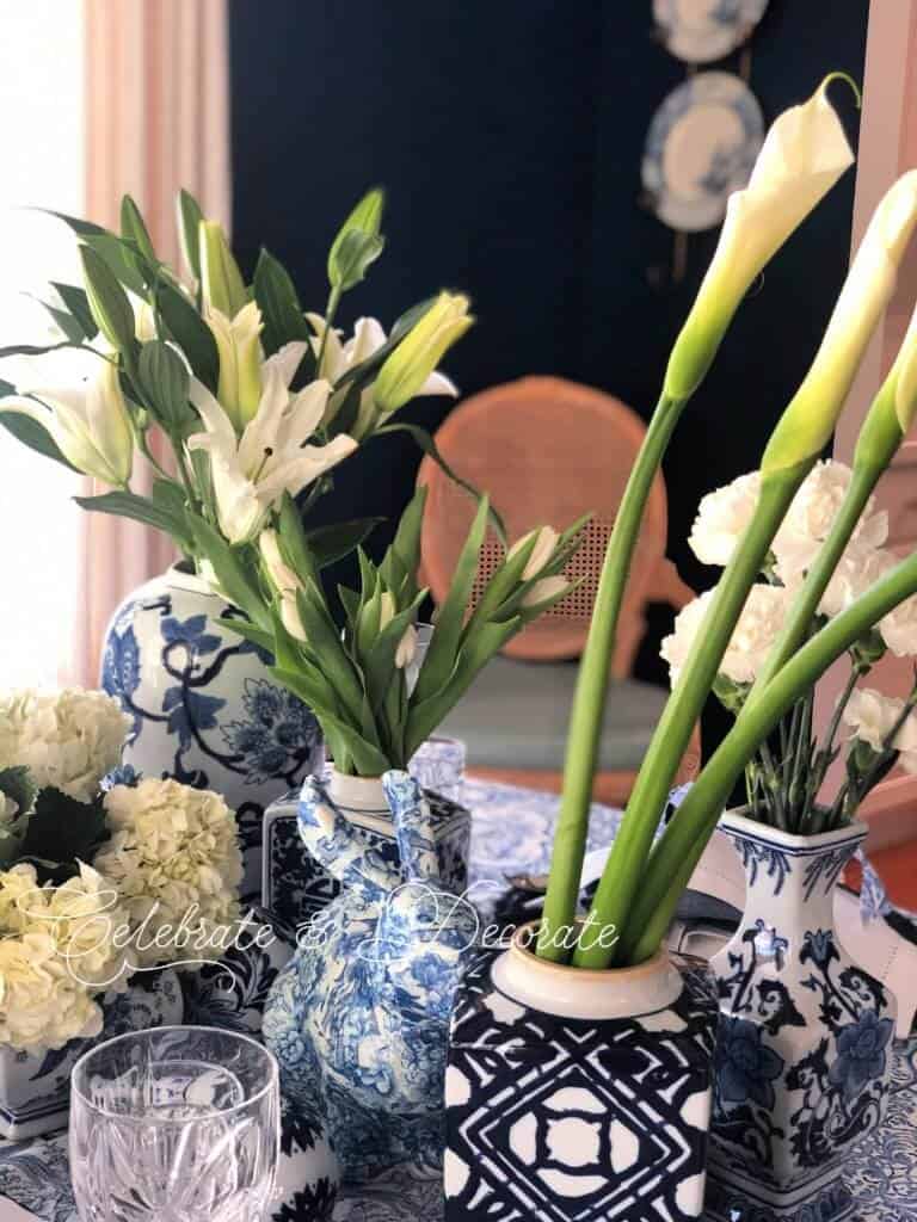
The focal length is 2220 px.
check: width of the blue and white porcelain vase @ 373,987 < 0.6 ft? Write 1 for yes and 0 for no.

1

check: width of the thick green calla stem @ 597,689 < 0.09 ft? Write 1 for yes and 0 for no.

1

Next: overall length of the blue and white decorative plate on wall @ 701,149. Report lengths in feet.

0.9

